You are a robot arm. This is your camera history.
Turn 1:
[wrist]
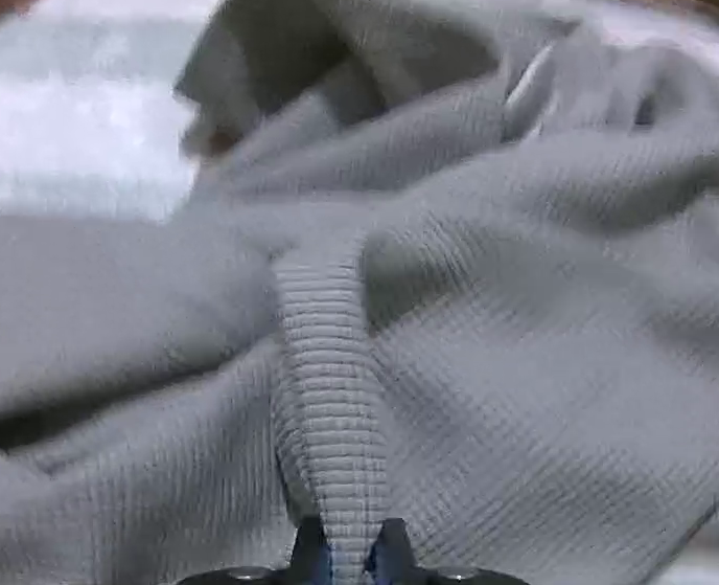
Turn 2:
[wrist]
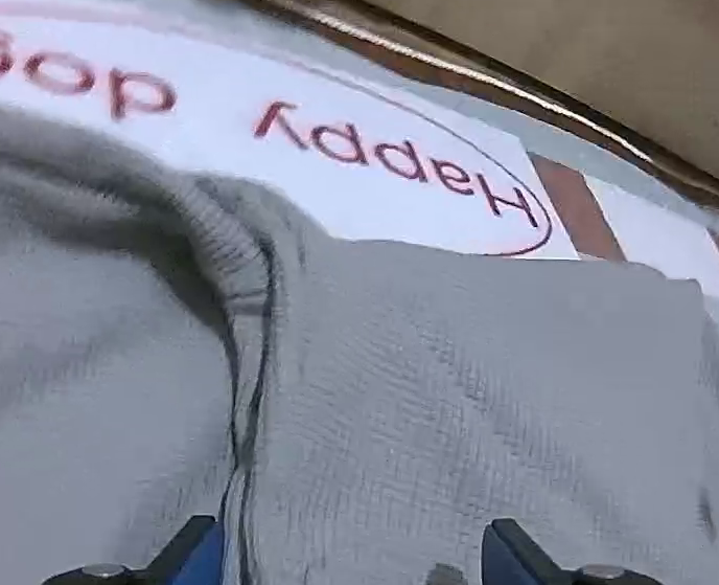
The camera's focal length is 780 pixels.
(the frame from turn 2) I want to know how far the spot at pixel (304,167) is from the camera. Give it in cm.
27.1 cm

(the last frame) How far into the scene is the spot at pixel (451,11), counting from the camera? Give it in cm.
40.5 cm

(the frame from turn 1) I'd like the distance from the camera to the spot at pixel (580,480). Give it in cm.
16.2 cm

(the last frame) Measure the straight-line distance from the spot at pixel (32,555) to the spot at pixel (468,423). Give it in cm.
11.3 cm

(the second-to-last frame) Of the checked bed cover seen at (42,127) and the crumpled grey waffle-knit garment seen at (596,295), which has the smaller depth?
the crumpled grey waffle-knit garment

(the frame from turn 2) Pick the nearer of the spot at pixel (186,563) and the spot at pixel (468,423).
the spot at pixel (186,563)

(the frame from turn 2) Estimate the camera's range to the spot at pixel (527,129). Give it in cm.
40.6 cm

